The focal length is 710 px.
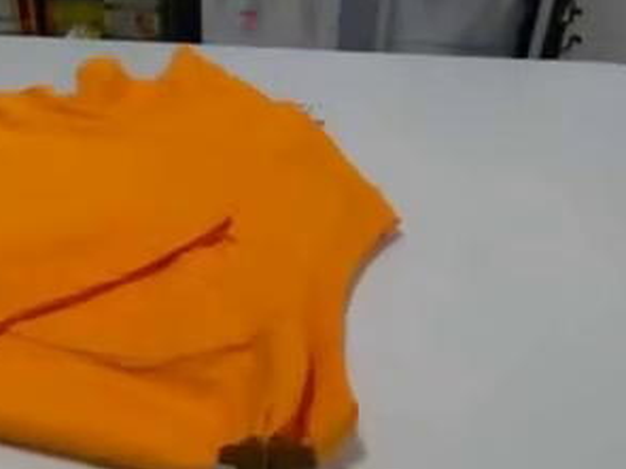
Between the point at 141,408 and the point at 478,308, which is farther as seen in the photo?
the point at 478,308

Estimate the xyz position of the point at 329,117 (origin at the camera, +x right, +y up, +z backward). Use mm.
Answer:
(10, 81, -505)

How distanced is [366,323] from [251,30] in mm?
1349

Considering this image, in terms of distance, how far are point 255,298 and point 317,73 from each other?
1.051 feet

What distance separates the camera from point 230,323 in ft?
0.94

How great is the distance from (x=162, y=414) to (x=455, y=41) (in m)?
1.80

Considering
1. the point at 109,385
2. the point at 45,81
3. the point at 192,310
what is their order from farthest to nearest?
the point at 45,81, the point at 192,310, the point at 109,385

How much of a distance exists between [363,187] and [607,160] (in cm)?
17.2

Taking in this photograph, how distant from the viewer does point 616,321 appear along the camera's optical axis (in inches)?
12.74

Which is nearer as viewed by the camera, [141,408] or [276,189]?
[141,408]

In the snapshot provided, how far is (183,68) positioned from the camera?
0.54 m

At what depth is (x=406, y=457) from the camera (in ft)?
0.80

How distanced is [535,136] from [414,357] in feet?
0.85

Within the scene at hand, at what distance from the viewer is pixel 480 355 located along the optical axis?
296 millimetres

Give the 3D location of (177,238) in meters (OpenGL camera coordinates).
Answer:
(-0.068, -0.002, -0.344)

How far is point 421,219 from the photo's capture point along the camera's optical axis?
0.39 meters

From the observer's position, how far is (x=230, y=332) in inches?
11.08

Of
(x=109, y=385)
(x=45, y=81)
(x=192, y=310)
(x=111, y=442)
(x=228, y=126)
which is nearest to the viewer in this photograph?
(x=111, y=442)

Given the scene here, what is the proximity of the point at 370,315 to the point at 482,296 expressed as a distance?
0.06 m

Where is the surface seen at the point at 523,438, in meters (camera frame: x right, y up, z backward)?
(0.075, -0.074, -0.257)

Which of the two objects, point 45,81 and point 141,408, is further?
point 45,81

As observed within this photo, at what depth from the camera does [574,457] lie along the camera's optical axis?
0.25 m

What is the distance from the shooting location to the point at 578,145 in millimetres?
487
